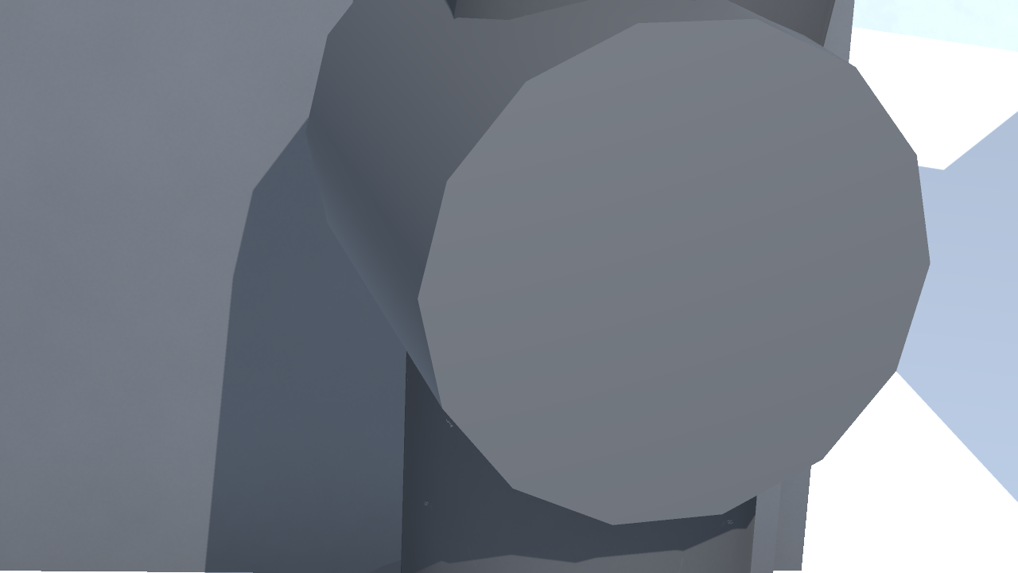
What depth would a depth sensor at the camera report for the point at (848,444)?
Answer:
27.6 inches
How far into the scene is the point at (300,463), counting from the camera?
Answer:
23.4 inches
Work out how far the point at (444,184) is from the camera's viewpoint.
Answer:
15.4 inches
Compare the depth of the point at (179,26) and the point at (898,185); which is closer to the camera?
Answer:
the point at (898,185)
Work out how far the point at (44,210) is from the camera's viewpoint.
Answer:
22.3 inches
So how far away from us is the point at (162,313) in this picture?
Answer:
22.7 inches
